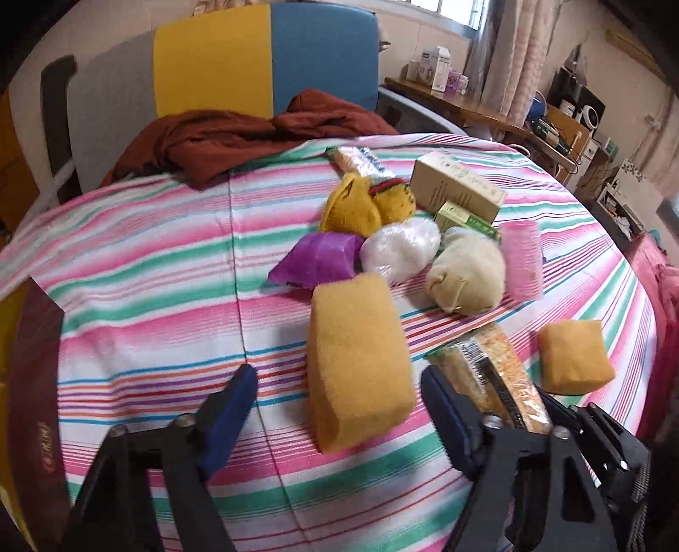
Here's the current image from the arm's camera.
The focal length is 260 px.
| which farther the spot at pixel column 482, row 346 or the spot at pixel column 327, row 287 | the spot at pixel column 482, row 346 |
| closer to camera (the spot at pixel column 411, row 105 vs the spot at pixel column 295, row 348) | the spot at pixel column 295, row 348 |
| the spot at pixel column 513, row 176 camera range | 14.5 in |
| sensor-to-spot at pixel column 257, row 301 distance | 6.5 in |
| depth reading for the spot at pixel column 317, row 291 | 4.4 in |
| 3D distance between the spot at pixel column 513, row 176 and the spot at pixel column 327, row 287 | 18.8 in |
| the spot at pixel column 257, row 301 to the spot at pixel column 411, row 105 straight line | 31.3 in |
